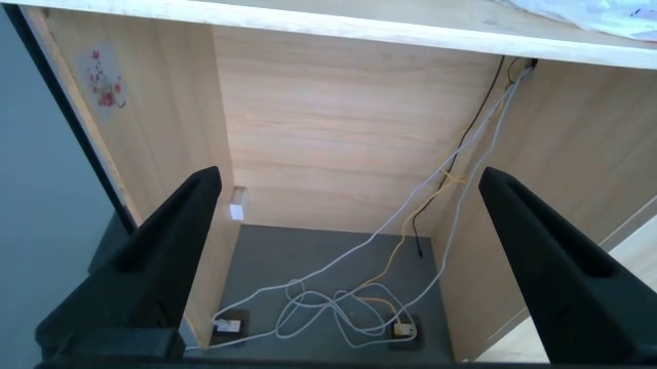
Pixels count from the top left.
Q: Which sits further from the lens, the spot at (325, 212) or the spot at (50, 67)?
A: The spot at (325, 212) is more distant.
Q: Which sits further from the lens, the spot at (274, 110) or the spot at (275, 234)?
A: The spot at (275, 234) is more distant.
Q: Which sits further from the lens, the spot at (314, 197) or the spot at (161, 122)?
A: The spot at (314, 197) is more distant.
